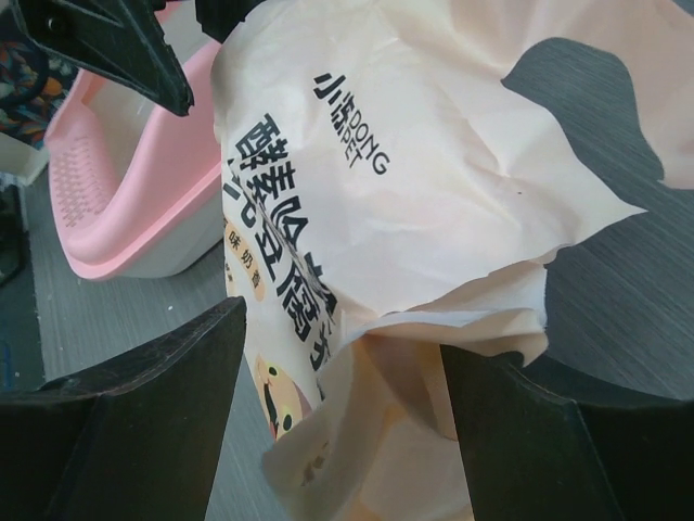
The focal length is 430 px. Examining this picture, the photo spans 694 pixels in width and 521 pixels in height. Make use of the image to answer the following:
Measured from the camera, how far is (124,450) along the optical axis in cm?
7.0

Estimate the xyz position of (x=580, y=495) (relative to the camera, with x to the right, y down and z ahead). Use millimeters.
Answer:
(36, 36, 65)

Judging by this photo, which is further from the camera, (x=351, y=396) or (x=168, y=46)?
(x=168, y=46)

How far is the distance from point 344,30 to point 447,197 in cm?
9.0

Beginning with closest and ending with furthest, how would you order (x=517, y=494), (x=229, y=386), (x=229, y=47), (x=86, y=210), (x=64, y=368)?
1. (x=517, y=494)
2. (x=229, y=386)
3. (x=229, y=47)
4. (x=86, y=210)
5. (x=64, y=368)

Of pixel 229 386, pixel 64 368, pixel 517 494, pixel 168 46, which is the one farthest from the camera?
pixel 64 368

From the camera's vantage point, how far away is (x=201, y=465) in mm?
107

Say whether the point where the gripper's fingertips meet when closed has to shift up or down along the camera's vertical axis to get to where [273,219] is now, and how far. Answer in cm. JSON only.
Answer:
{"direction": "up", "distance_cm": 3.2}

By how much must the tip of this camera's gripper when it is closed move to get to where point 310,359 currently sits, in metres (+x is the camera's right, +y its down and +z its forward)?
(-0.012, 0.021, 0.016)

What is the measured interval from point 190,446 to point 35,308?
0.58m

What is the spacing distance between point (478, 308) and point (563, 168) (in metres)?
0.04

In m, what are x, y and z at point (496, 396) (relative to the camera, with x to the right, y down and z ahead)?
(0.033, 0.030, 0.093)

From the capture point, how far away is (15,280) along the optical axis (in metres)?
0.59

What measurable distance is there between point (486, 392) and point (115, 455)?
0.08 m

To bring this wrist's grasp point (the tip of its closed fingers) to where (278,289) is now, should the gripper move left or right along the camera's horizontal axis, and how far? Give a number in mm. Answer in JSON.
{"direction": "left", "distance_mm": 27}

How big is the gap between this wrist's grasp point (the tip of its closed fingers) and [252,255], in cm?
6.2

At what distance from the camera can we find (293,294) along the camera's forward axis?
16.8cm

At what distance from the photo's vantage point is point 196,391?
104mm

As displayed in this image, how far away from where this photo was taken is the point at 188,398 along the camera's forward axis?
0.10m

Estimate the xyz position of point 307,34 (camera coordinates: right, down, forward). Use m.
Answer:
(-0.016, -0.090, 0.169)

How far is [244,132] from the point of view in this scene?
0.589 ft

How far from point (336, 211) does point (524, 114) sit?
0.06 metres

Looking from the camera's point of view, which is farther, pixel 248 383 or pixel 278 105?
pixel 248 383

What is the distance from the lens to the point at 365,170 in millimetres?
131

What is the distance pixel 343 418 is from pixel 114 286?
45.9 centimetres

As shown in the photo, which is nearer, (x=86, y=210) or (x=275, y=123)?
(x=275, y=123)

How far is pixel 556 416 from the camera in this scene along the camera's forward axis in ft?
0.22
